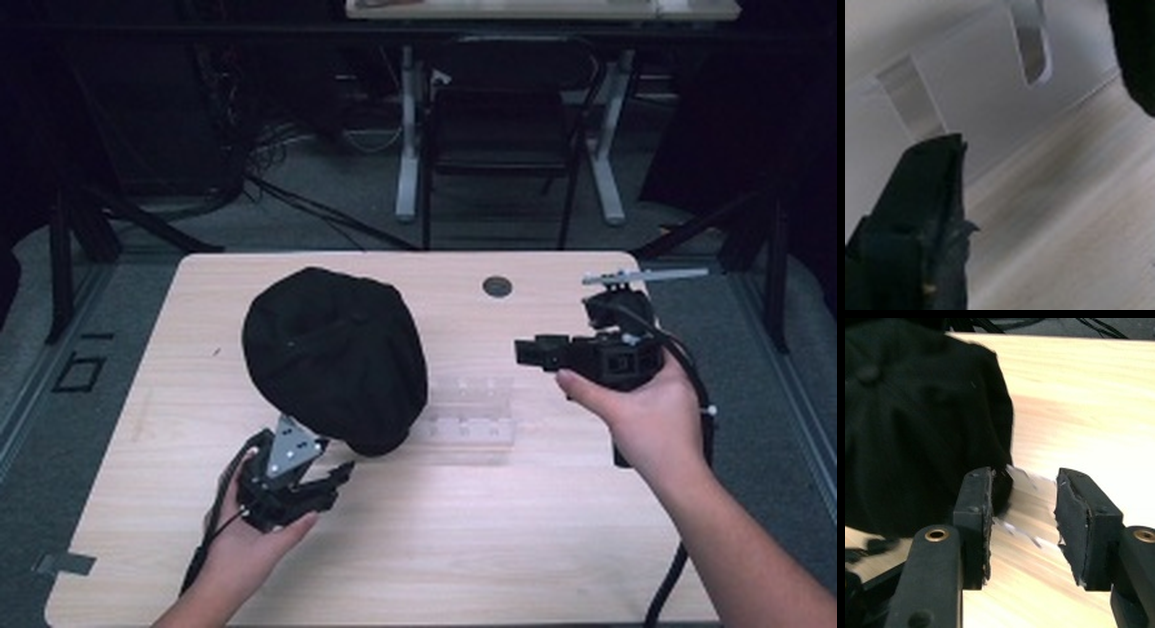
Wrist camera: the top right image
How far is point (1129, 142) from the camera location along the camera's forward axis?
0.212 meters

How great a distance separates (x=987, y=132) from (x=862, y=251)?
0.112 meters

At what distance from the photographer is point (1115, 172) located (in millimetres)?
206

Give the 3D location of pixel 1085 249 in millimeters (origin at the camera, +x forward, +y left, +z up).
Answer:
(192, -28, -31)

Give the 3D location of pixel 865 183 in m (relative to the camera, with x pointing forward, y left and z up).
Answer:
(0.159, 0.036, -0.008)

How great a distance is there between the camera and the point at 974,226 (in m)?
0.190

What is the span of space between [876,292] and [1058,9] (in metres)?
0.113

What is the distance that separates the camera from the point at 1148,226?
7.61 inches

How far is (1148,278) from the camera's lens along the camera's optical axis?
0.184m

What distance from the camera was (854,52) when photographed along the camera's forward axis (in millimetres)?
216

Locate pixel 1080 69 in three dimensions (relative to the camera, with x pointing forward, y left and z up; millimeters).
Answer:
(201, -28, 29)

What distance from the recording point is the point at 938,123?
165mm

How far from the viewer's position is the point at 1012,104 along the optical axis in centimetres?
18.7

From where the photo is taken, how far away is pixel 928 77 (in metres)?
0.150
